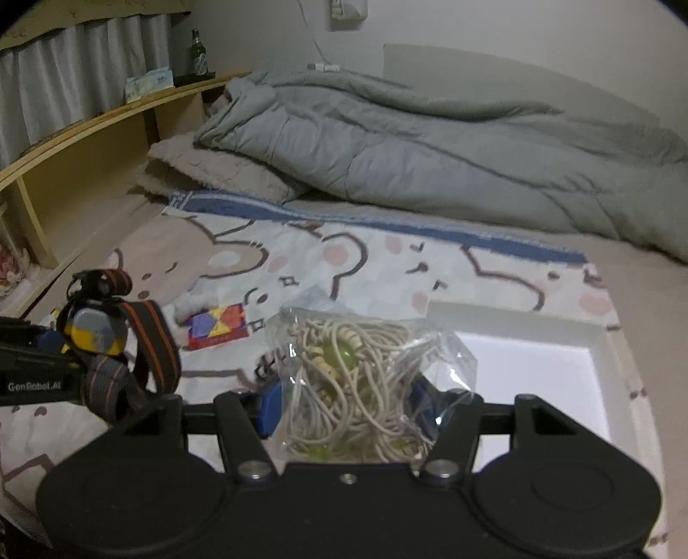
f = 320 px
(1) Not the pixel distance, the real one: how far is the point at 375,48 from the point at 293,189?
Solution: It's about 0.703m.
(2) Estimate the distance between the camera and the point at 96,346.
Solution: Estimated at 0.144m.
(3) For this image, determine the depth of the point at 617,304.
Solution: Estimated at 0.455m.
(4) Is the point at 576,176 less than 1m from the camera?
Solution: Yes
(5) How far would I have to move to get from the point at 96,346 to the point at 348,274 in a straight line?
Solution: Estimated: 0.406m.
